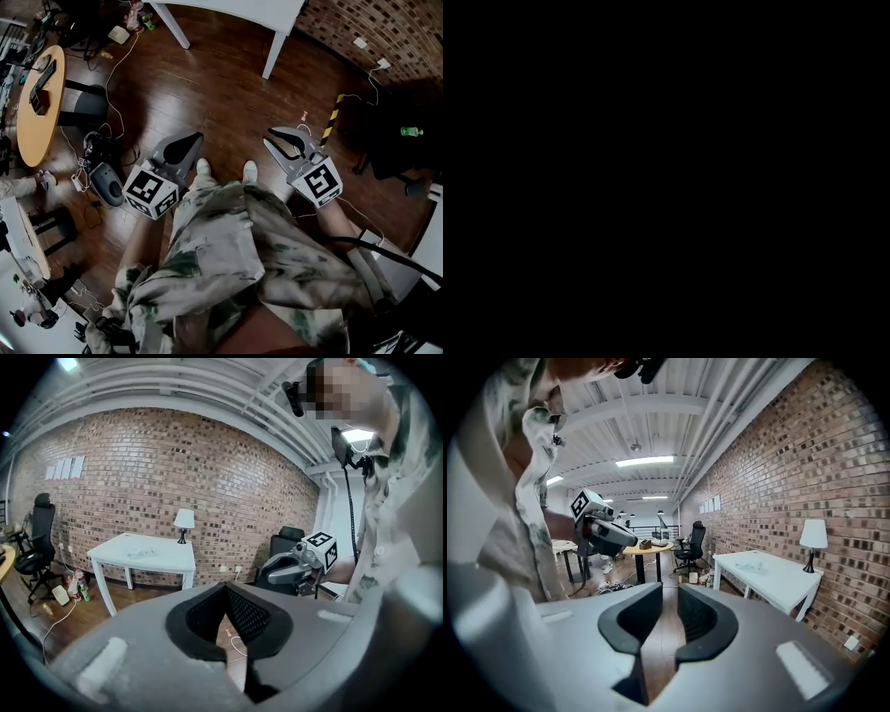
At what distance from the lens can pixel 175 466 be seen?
3.153ft

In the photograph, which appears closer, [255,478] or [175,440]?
[175,440]

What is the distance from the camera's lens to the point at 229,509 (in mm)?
1269

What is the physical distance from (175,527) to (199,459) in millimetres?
809

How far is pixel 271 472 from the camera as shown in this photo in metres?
1.362

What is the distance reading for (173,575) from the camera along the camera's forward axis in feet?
3.940

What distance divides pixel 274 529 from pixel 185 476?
1.491 metres

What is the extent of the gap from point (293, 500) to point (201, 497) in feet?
5.244

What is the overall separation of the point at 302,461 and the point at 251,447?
50.58 inches

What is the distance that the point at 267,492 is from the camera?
4.614 ft

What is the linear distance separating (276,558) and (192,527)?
2.925ft

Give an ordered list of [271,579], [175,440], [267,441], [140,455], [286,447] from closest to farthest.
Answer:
[271,579]
[140,455]
[175,440]
[267,441]
[286,447]

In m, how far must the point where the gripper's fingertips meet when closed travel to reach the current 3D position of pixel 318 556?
0.218

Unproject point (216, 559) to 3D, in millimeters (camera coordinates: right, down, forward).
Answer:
(-80, 371, 1357)

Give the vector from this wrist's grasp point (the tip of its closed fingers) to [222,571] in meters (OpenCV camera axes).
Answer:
(-0.015, 0.520, 1.316)

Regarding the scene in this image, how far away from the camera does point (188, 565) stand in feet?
2.219

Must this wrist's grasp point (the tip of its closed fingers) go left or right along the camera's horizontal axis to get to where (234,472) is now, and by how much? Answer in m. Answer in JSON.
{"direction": "right", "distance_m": 0.149}

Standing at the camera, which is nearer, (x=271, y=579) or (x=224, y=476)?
(x=271, y=579)

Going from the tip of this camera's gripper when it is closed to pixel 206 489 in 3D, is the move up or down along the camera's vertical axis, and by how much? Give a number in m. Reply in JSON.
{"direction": "up", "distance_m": 0.531}

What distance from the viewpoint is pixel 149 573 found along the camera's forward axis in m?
1.095

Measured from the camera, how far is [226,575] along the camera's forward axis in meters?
1.469

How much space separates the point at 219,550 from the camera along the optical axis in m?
1.345

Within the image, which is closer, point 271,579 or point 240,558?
point 271,579

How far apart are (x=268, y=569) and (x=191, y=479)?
45.15 inches

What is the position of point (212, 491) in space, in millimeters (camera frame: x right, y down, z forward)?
(-117, -462, 1157)

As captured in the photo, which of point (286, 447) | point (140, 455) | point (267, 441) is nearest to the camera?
point (140, 455)

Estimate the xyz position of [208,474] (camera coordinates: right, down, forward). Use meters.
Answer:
(-0.163, -0.654, 1.097)
